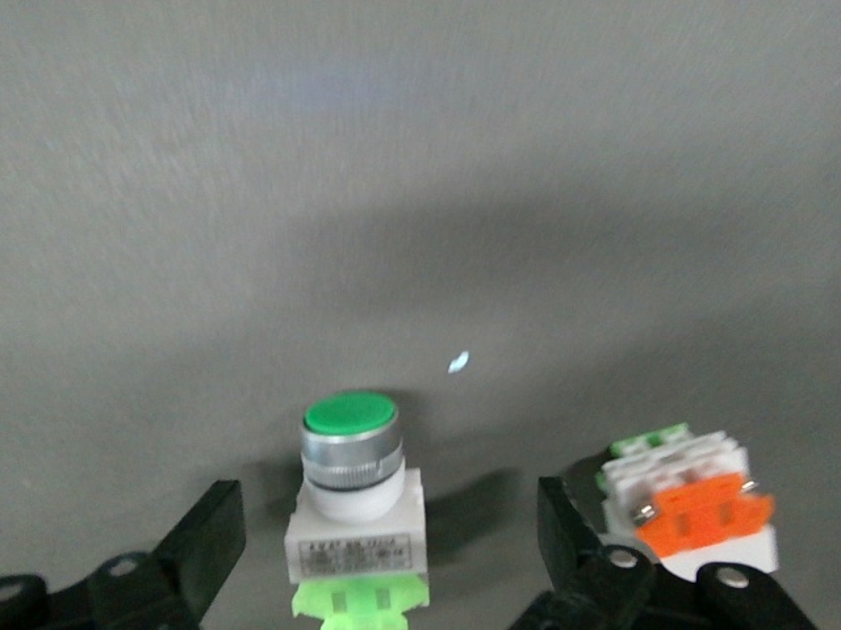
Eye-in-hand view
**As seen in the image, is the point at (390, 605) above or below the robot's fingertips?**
below

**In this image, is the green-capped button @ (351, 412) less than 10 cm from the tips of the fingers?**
yes

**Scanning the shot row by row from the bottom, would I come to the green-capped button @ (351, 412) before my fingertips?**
no

